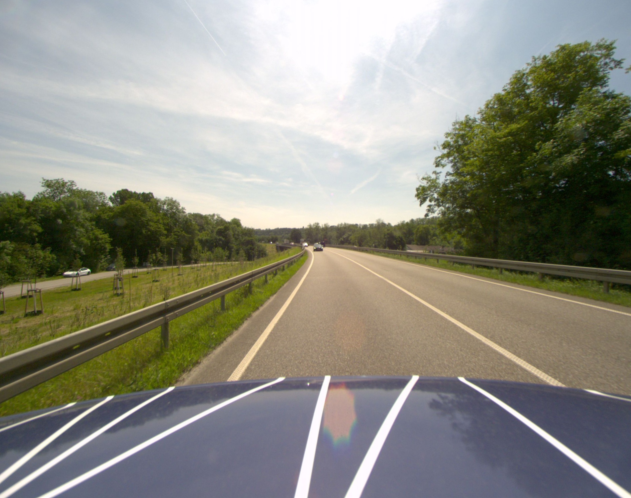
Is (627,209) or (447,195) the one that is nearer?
(627,209)

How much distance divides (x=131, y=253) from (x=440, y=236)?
74745mm

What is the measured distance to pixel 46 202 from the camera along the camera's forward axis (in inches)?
1895

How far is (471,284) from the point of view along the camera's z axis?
937 cm

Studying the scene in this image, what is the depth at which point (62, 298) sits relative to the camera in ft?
96.4

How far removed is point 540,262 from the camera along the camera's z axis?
1134 cm

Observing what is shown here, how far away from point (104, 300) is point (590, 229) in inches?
1274

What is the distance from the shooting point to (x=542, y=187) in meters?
11.9

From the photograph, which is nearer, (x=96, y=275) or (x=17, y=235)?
(x=17, y=235)

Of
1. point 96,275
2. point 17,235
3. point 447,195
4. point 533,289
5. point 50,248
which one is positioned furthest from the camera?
point 96,275

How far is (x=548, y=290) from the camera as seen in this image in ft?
24.4

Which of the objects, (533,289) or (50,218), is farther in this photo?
(50,218)

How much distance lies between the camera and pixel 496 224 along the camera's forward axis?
18.9 m

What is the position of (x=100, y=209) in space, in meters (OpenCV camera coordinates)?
(-52.91, -9.86, 67.37)

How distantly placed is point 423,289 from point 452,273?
4722 mm

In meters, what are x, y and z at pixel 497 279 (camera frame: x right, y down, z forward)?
(7.11, 1.18, 9.74)

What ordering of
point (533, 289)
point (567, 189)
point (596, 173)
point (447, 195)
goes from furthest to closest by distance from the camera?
point (447, 195)
point (567, 189)
point (596, 173)
point (533, 289)

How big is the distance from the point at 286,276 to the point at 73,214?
57265 millimetres

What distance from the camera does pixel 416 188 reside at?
76.8 ft

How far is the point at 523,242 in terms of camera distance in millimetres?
12609

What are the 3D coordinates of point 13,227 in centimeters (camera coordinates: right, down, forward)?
(-4367, -307, 4021)

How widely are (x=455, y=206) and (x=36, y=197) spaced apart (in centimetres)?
6855

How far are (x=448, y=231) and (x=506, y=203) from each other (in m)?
8.38
